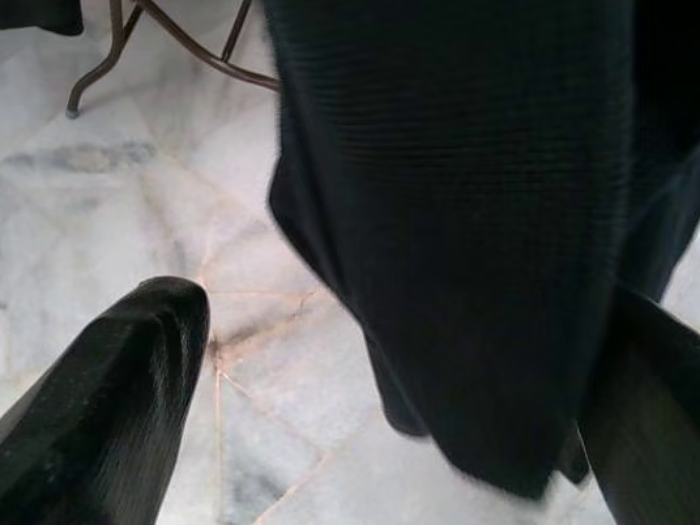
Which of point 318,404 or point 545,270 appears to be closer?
point 545,270

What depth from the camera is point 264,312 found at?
0.83m

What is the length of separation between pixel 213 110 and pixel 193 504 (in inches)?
28.31

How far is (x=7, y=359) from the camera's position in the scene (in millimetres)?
861

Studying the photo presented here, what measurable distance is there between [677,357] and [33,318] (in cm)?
101.0

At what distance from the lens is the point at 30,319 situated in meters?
0.89

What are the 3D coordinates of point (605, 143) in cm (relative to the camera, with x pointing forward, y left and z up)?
(6.0, -2.9, 1.3)

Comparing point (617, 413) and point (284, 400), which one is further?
point (284, 400)

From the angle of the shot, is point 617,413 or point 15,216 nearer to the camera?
point 617,413

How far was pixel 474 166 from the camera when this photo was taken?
2.48 inches

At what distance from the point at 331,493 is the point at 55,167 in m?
0.83

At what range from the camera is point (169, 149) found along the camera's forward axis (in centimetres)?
101.9

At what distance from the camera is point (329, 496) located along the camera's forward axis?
0.69 meters

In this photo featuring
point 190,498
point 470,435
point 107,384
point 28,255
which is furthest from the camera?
point 28,255

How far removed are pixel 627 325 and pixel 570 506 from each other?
0.67 metres

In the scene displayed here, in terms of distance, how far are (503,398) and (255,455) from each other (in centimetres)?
71.7

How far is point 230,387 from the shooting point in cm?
78.3

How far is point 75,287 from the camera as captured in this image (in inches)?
35.55

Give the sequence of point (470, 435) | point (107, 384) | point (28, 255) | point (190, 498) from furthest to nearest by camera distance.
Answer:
point (28, 255), point (190, 498), point (470, 435), point (107, 384)

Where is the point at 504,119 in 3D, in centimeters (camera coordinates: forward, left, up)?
(6.1, -1.8, 1.6)

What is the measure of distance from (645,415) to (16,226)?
3.738ft

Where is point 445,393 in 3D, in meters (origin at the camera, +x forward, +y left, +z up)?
(0.084, -0.015, -0.021)

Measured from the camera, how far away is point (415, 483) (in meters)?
0.68
